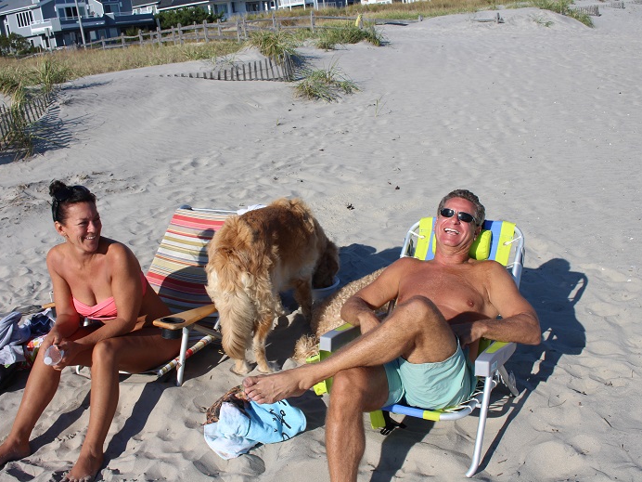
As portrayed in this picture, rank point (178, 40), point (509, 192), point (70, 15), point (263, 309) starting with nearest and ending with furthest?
point (263, 309), point (509, 192), point (178, 40), point (70, 15)

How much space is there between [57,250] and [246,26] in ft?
65.7

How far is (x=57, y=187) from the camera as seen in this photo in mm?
3169

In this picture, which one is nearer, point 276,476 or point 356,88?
point 276,476

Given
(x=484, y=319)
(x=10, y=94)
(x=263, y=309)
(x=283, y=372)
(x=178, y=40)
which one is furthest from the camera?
(x=178, y=40)

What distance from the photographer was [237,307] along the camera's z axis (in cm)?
352

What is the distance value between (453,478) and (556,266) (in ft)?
8.87

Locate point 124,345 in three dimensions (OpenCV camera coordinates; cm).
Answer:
(-107, 57, 321)

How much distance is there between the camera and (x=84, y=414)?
339cm

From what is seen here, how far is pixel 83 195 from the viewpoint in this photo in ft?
10.4

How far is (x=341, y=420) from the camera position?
8.18 feet

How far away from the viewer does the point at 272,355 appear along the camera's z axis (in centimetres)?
402

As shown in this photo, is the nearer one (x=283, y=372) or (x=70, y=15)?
(x=283, y=372)

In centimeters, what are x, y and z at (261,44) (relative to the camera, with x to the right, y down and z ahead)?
(-143, -471, 1417)

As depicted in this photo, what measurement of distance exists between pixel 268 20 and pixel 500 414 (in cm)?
2463

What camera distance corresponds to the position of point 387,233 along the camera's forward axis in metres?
5.78

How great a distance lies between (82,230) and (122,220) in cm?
343

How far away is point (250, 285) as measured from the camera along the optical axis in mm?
3533

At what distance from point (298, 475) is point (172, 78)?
1138 centimetres

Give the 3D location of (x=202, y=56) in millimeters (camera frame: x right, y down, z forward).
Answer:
(-3021, -4714, 15111)

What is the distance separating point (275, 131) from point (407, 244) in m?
6.41

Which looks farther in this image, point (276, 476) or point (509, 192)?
point (509, 192)

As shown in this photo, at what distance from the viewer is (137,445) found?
3.08m
